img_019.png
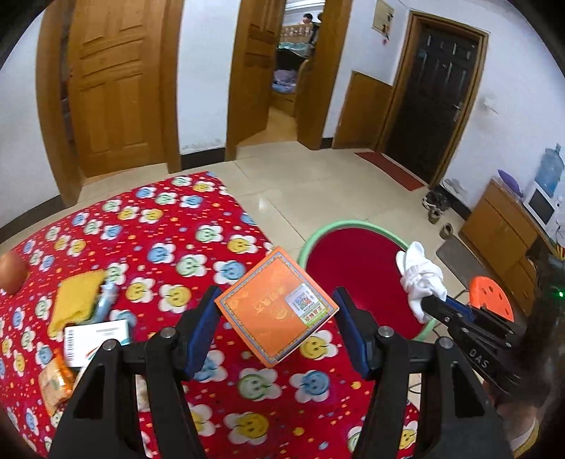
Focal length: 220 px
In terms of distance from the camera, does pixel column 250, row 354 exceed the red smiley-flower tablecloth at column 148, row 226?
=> No
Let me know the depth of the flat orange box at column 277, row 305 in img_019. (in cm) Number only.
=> 9.0
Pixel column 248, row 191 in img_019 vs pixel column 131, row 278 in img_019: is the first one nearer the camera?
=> No
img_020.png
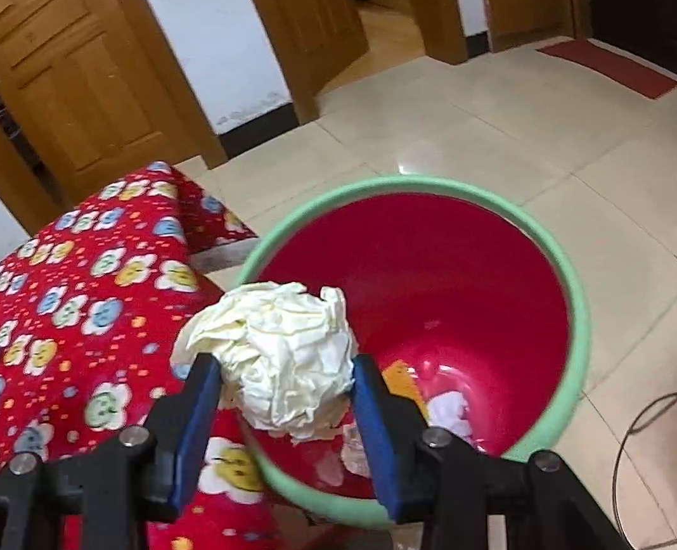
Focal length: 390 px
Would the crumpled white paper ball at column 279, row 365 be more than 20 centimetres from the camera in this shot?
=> No
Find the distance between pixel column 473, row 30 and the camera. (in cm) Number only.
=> 164.1
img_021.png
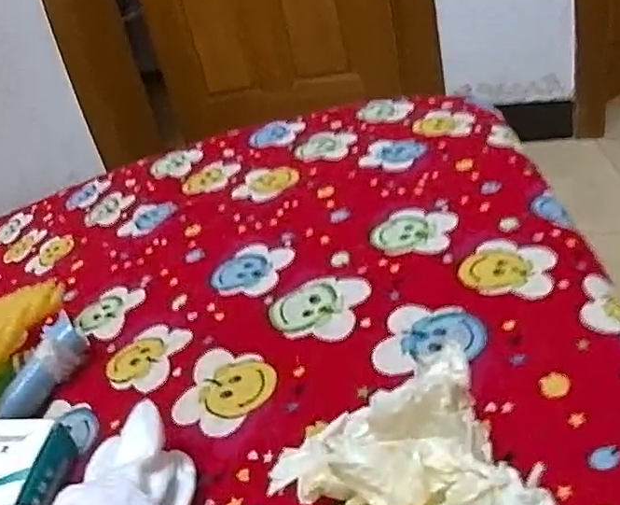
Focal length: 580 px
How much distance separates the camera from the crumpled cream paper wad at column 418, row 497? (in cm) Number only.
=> 10.3
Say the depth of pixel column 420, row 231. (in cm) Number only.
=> 24.9
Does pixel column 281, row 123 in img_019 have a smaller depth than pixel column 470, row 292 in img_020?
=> No
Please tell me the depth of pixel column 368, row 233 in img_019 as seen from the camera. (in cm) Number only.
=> 38.5
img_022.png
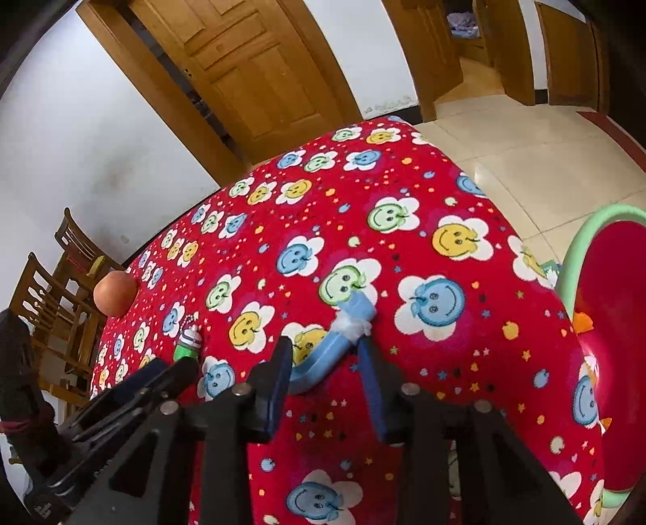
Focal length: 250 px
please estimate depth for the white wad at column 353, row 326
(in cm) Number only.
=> 11.9
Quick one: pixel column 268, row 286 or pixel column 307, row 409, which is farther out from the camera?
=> pixel column 268, row 286
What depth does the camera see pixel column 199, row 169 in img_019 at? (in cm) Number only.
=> 147.3
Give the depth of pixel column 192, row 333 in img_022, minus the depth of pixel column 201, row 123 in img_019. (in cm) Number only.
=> -111.0
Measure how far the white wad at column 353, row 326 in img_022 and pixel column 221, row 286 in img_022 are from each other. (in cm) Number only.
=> 12.9
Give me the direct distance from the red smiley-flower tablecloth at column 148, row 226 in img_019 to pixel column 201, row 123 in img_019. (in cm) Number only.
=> 128.4
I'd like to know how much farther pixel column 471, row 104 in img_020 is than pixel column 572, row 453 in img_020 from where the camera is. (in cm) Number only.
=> 86.5
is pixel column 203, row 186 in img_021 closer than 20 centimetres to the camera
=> No
